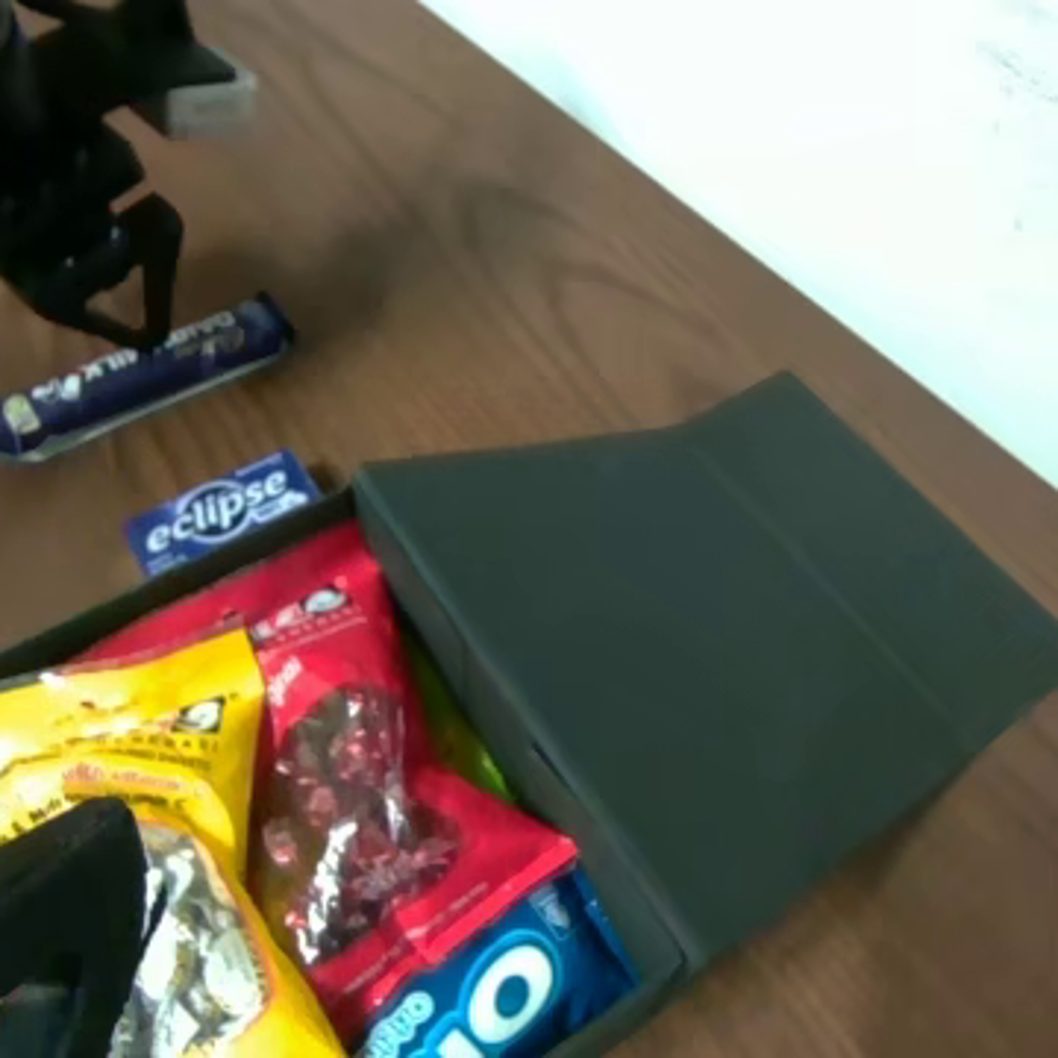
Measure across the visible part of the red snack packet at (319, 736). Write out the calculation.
Real span ≈ 14.6 cm
Endpoints: (217, 585), (461, 945)
Apparent span = √((461 − 217)² + (945 − 585)²) = 435 px
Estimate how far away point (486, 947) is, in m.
0.290
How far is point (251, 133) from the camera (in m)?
0.585
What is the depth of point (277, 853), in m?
0.294
